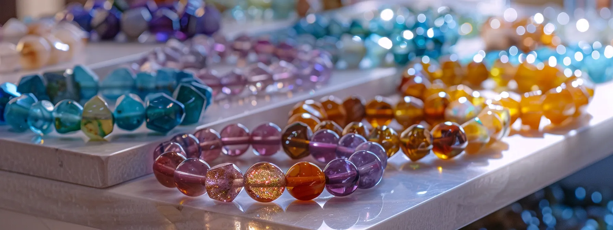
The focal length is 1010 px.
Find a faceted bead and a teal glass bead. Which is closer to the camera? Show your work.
Faceted bead: pixel (264, 182), depth ≈ 26.4 cm
Teal glass bead: pixel (191, 102), depth ≈ 31.2 cm
Compare the depths: 26.4 < 31.2
Answer: faceted bead
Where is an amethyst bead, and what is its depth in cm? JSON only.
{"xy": [367, 168], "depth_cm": 27.2}
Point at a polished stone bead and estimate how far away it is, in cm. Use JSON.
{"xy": [97, 119], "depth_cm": 29.3}
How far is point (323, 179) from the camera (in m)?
0.265
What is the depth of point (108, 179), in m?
0.283
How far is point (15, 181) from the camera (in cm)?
29.5
